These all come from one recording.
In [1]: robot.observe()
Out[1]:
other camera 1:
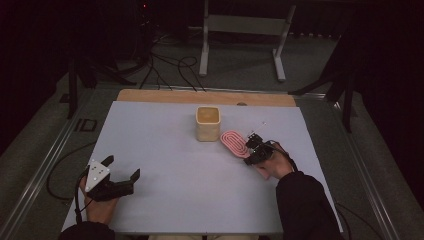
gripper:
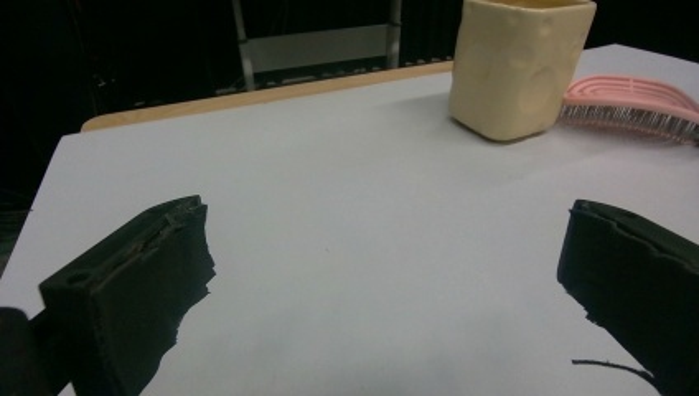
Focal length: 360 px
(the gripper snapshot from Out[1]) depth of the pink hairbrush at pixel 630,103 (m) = 0.318
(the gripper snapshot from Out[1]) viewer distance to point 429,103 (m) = 0.405
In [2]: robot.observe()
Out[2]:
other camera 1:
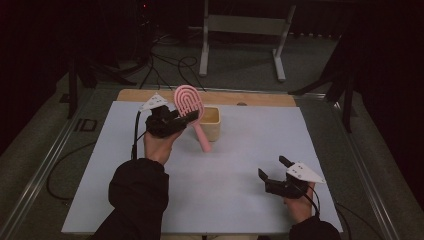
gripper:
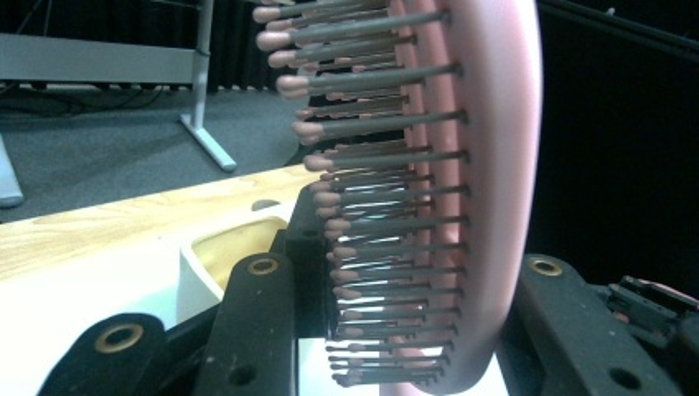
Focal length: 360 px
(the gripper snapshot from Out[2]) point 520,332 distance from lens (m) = 0.071
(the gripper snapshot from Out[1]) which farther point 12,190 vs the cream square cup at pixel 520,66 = point 12,190
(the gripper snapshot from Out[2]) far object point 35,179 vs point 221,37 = point 221,37
